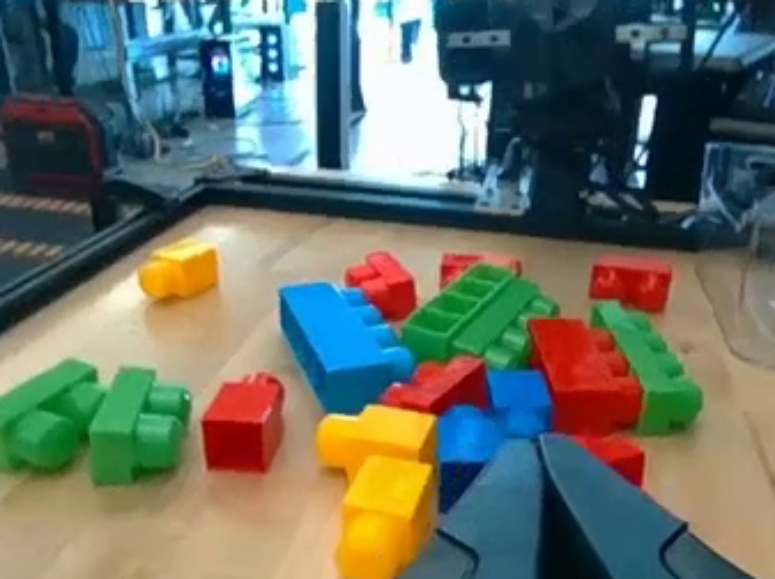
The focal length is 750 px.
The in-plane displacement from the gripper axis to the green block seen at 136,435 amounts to 0.17 metres to the left and 0.11 metres down.
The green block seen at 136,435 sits 0.31 metres from the gripper's fingertips.
